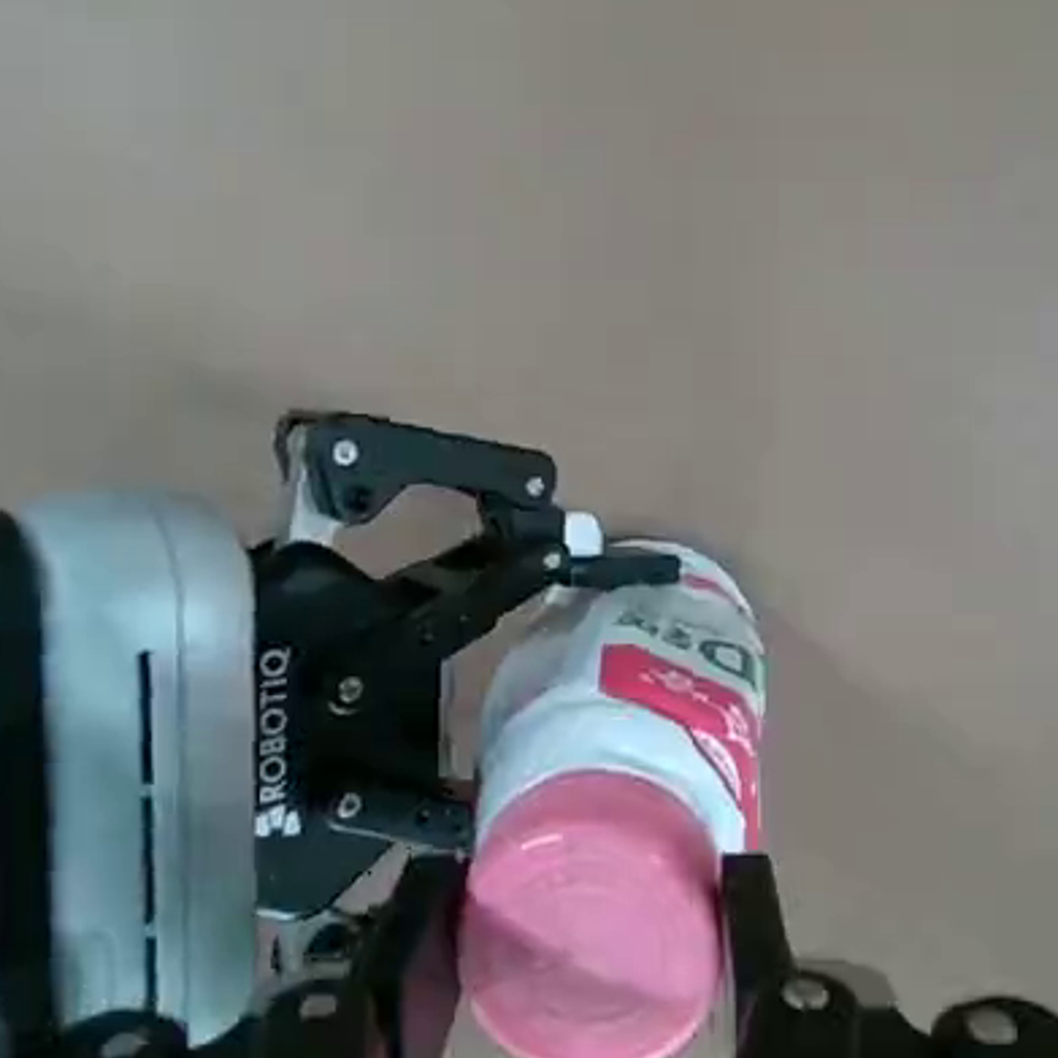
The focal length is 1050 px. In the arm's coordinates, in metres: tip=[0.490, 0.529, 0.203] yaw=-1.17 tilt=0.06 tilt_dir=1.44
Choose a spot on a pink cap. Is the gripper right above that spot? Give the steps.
Pink cap: at (591, 926)
Going straight down, the gripper lands at: (595, 896)
Offset right in the picture ≈ 0.000 m
Offset up in the picture ≈ 0.000 m
Picture right, in the arm's axes = (cos(yaw), sin(yaw)) = (cos(-1.17), sin(-1.17)) = (0.390, -0.921)
Picture up, in the arm's axes = (-sin(yaw), cos(yaw)) = (0.921, 0.390)
Move = offset right × picture right + offset up × picture up = 0.000 × (0.390, -0.921) + 0.000 × (0.921, 0.390) = (0.000, 0.000) m
Goal = tip + move = (0.490, 0.529) + (0.000, 0.000) = (0.490, 0.529) m
Distance to move = √(0.000² + 0.000²) = 0.000 m
Lined up (within 0.02 m)? 0.000 < 0.02, so yes
